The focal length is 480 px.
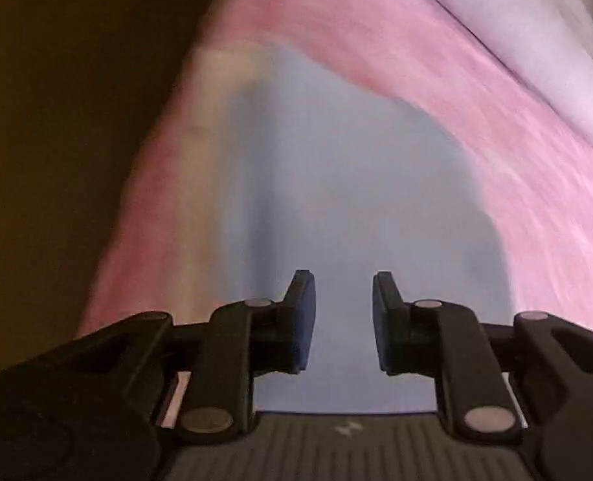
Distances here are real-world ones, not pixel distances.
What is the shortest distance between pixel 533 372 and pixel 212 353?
0.059 m

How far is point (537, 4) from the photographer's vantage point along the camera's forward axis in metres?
0.635

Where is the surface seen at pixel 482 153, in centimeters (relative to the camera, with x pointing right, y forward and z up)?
(23.3, 57.1, 10.6)

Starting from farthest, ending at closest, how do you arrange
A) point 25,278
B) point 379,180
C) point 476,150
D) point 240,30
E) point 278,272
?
1. point 25,278
2. point 476,150
3. point 240,30
4. point 379,180
5. point 278,272

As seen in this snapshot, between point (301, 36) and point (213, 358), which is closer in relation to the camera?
point (213, 358)

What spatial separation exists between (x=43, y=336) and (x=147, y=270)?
0.565 meters

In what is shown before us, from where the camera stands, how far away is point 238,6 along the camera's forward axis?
0.446 metres

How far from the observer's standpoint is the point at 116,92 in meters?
0.960

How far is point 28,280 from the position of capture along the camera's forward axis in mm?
766

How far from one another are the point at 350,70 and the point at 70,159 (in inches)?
24.62

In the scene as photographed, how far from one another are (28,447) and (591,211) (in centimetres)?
78.3

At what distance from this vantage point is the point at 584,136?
2.471 ft

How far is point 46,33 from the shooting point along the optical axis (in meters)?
0.918

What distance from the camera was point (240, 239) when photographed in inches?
9.10

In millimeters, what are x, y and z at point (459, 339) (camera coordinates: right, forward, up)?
(30, 87, -19)

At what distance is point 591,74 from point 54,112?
40.41 inches

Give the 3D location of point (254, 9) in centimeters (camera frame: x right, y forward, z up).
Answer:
(-4.7, 45.1, 23.1)

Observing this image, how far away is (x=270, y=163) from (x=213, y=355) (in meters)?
0.180

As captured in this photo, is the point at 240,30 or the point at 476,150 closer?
the point at 240,30

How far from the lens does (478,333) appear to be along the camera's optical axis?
0.088 metres

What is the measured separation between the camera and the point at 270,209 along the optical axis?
243 millimetres

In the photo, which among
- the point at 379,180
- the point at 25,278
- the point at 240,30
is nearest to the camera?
the point at 379,180

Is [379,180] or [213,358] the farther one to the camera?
[379,180]
